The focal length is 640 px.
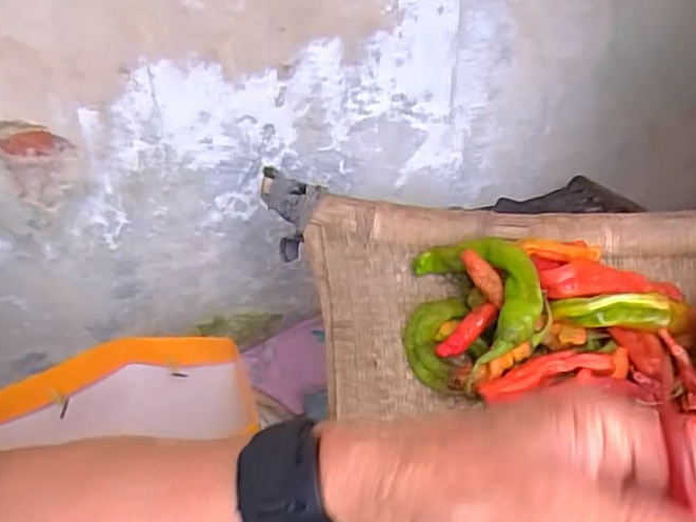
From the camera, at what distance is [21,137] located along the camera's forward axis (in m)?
0.661

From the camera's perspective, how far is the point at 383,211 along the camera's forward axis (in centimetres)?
58.5

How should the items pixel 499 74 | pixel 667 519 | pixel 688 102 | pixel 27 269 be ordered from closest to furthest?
pixel 667 519, pixel 27 269, pixel 499 74, pixel 688 102

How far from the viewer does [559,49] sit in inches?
32.63

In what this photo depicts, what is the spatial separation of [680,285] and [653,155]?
24.37 inches

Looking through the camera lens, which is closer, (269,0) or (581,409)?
(581,409)

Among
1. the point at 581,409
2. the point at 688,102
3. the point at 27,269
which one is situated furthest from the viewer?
the point at 688,102

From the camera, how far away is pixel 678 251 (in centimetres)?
53.7

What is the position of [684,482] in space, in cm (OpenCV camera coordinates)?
(10.6, 7.0, 19.6)

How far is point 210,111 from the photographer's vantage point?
74.0 cm

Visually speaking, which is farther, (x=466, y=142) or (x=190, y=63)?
(x=466, y=142)

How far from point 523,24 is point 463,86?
0.341ft

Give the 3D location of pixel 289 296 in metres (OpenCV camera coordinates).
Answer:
(-0.083, 0.050, 0.898)

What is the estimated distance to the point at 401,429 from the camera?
234mm

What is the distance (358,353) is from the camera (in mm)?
508

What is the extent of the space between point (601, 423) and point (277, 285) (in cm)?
69.2

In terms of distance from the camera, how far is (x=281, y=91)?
75.5 centimetres

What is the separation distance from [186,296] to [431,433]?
25.09 inches

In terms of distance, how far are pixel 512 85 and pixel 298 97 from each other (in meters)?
0.292

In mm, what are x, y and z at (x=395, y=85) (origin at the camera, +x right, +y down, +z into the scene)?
(60, -223, 805)

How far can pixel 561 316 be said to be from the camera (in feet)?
1.589

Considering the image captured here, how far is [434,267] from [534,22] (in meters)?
0.410
